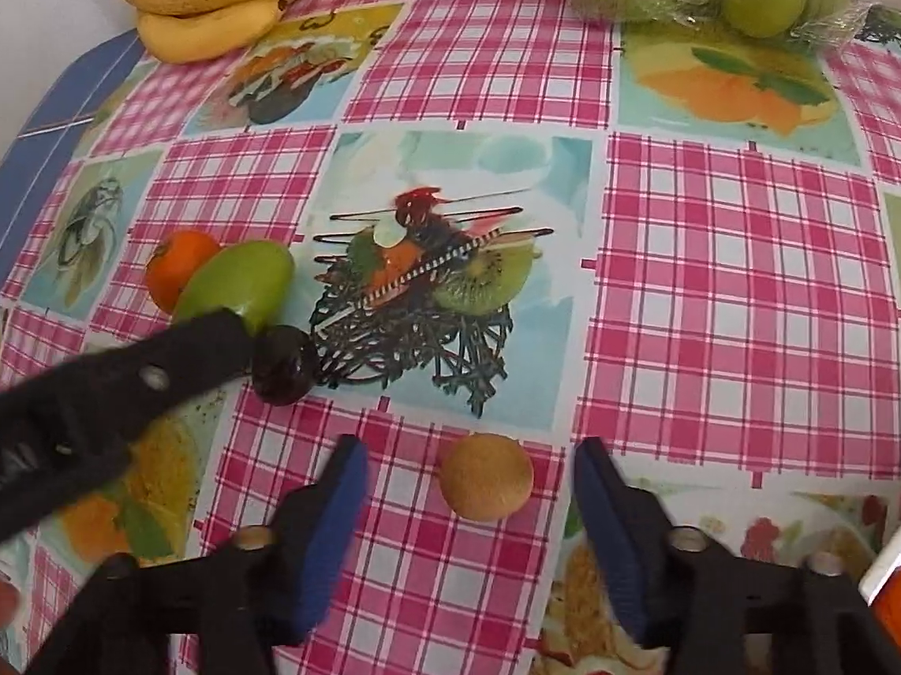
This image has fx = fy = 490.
In standard pixel coordinates, does the brown round fruit at (484, 471) have a smaller x-coordinate than the green fruit at (248, 279)?
Answer: no
Sliding the green fruit at (248, 279) straight sideways out of the frame, which way is the longer trip, left or right?
Answer: right
From the camera's view, is it untrue that the brown round fruit at (484, 471) is not to the right of the dark cherry at (287, 361)?
Answer: yes
Does a band rising from the image's bottom edge touch the brown round fruit at (484, 471) before it touches the green fruit at (248, 279)?
Answer: yes
If a horizontal line sweeps down the photo from its top edge, which would it touch first, the green fruit at (248, 279) or the brown round fruit at (484, 471)?
Answer: the green fruit
